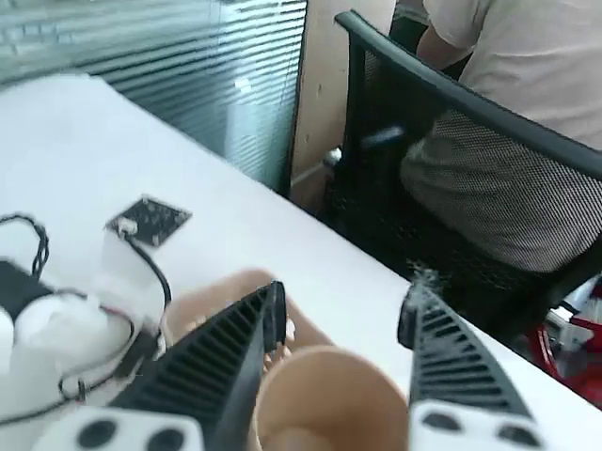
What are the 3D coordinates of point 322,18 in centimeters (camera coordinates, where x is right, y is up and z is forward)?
(3.0, 51.4, 105.4)

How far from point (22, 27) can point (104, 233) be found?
40.6cm

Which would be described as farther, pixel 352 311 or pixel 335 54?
pixel 335 54

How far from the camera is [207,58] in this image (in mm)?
960

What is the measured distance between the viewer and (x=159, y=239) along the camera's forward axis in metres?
0.463

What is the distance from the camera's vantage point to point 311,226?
1.729 ft

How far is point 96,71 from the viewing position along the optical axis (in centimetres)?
76.8

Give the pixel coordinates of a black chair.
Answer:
(451, 142)

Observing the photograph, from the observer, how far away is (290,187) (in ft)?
4.607

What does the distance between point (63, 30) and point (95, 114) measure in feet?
0.661

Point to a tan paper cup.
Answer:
(324,399)

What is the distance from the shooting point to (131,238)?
457 mm

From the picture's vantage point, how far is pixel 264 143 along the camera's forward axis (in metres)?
1.296

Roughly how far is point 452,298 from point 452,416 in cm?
72.5

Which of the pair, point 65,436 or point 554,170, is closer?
point 65,436

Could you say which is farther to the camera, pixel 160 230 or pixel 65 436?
pixel 160 230

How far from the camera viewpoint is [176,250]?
1.500ft

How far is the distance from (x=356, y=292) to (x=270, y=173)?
38.80 inches

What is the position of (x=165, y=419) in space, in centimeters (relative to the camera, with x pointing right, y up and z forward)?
(-2.5, -3.4, 7.4)
